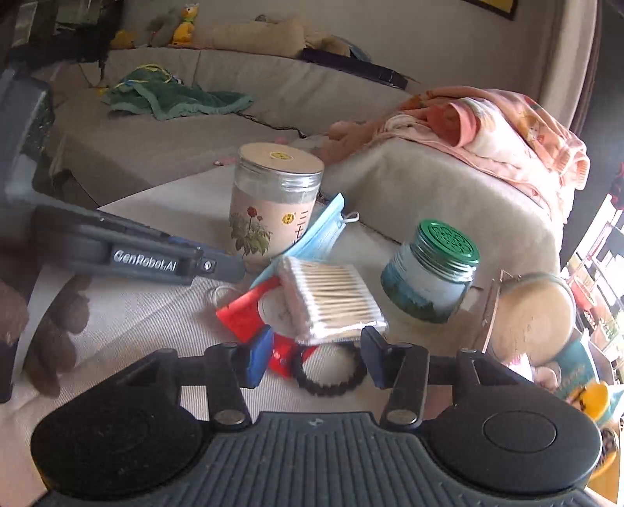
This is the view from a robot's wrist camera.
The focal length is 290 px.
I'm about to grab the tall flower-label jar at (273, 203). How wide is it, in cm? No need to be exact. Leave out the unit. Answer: 7
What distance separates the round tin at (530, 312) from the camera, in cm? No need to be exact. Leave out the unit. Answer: 20
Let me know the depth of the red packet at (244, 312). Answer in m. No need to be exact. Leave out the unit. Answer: 0.21
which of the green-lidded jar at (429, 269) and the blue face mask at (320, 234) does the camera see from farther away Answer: blue face mask
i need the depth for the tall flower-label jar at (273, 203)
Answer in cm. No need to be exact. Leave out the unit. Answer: 22
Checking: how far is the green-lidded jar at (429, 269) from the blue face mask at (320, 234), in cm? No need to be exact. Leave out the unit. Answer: 11
